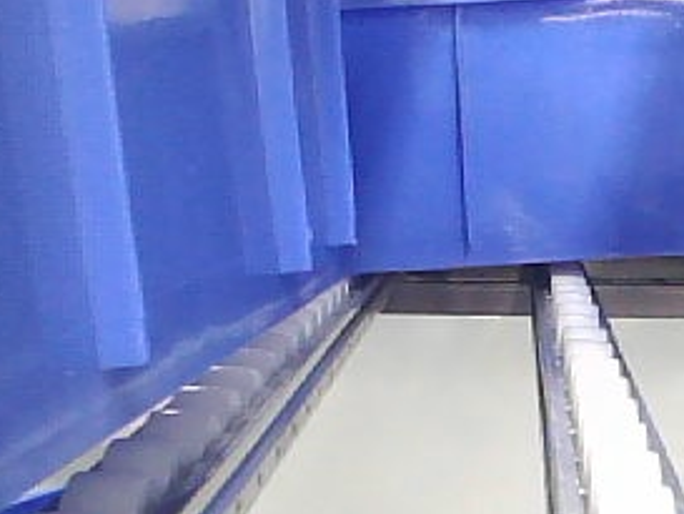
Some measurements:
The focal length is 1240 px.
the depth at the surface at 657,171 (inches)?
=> 28.9 inches.
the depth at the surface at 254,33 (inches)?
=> 17.3 inches.
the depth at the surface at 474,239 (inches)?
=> 29.8 inches.
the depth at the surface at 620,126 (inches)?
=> 28.7 inches.
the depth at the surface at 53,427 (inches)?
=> 11.6 inches.
